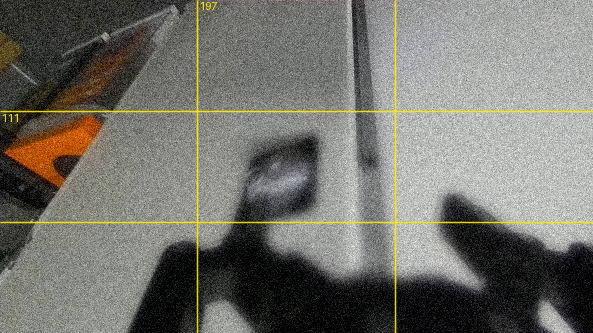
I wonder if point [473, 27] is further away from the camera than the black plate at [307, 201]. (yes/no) Yes.
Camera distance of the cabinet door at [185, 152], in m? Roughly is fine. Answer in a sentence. Its depth is about 0.47 meters.
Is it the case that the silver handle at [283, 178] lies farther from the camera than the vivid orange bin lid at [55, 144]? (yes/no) No.
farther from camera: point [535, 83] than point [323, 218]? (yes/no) Yes.
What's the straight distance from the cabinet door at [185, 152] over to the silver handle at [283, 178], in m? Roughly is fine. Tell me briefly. roughly 0.23 meters
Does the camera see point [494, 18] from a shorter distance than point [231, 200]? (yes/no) No.
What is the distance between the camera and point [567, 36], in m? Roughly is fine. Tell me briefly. Roughly 0.36 meters from the viewpoint.
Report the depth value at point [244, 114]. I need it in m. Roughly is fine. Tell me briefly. Somewhere near 0.45 meters.
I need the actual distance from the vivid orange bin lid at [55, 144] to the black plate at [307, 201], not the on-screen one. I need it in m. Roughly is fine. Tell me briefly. Somewhere around 0.85 meters.
